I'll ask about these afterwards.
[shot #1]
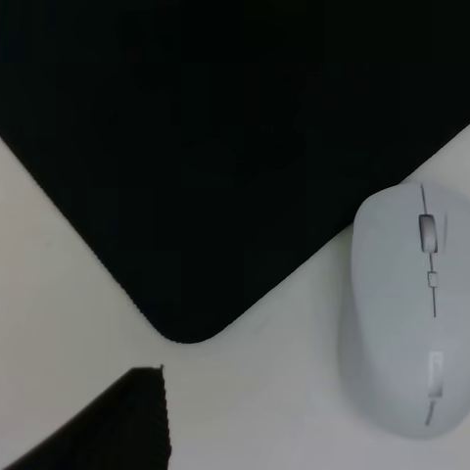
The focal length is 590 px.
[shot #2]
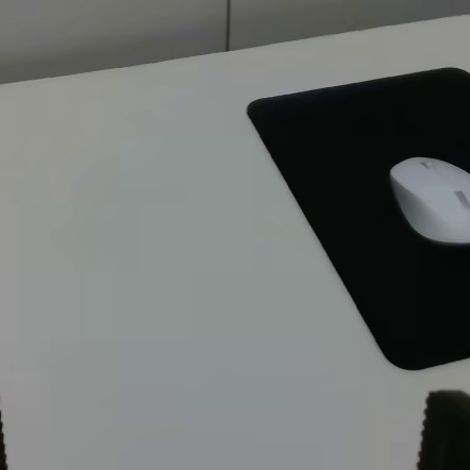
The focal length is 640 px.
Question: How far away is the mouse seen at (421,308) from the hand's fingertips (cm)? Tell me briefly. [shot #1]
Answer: Straight-line range from the fingertips to the mouse seen at (421,308): 11.2 cm.

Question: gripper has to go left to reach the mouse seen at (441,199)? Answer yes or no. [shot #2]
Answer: No

